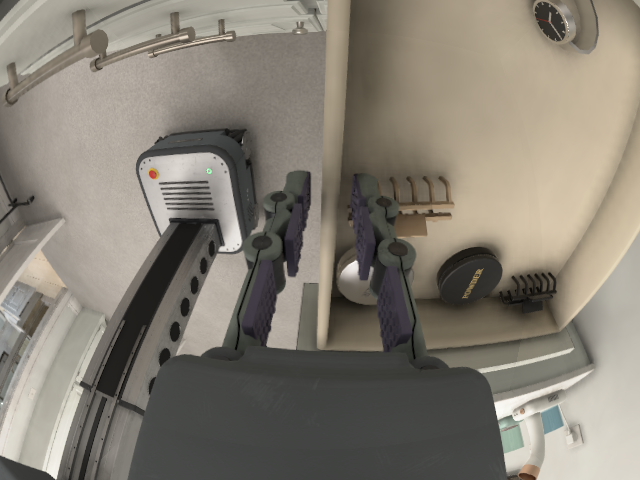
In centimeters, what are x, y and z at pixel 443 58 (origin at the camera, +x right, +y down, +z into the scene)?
(7.8, -11.5, 12.9)

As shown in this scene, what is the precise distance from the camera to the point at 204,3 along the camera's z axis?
0.168m

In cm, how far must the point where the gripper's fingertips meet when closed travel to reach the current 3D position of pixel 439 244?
13.9

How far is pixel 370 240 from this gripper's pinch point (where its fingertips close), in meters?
0.044

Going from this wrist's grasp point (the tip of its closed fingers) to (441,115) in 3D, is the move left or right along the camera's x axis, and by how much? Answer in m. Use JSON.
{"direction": "right", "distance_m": 0.077}

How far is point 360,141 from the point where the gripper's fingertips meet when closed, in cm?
6.4

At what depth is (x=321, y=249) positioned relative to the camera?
0.519ft

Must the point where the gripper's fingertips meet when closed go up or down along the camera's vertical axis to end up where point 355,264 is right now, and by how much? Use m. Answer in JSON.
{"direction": "down", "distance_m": 0.038}

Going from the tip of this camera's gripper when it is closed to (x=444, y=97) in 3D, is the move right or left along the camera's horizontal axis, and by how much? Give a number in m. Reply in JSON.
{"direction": "right", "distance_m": 0.077}

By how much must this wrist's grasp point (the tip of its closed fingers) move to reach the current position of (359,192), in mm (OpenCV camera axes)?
(14, -6, -10)

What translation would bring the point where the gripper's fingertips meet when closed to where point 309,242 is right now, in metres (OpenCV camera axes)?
(-0.057, 0.030, 1.165)

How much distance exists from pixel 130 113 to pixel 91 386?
3.467 ft

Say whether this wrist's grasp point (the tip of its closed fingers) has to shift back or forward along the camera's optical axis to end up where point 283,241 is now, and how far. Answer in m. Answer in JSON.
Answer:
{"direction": "back", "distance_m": 0.026}

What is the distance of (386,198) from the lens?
0.402 feet

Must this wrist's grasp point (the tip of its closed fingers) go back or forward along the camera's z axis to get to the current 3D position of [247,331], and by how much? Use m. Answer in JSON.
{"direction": "back", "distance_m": 0.066}

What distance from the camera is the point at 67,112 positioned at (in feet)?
2.668

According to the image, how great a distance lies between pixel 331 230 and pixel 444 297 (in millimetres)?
173

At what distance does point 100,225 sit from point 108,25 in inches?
65.66

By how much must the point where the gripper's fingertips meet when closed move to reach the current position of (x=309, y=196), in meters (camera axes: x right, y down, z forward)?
(-0.011, -0.006, 0.007)

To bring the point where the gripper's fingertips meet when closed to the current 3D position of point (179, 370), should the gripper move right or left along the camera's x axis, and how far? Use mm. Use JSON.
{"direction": "left", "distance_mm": 35}
